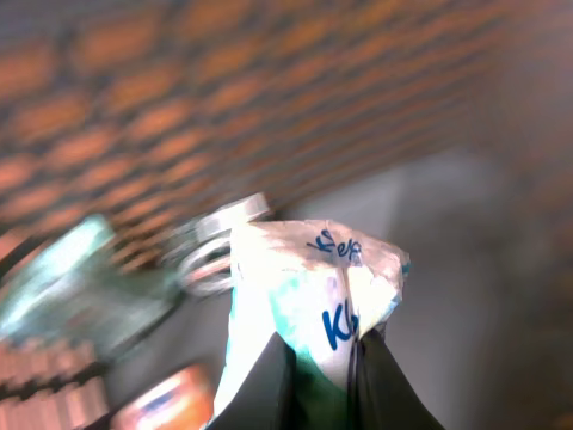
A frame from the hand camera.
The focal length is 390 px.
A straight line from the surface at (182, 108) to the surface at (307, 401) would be 14.4 cm long.
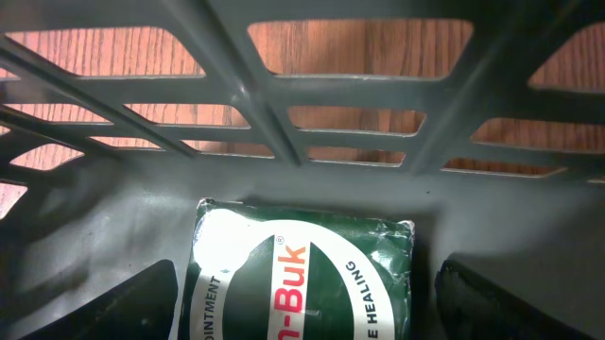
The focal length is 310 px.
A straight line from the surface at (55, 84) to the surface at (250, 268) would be 6.0 cm long.
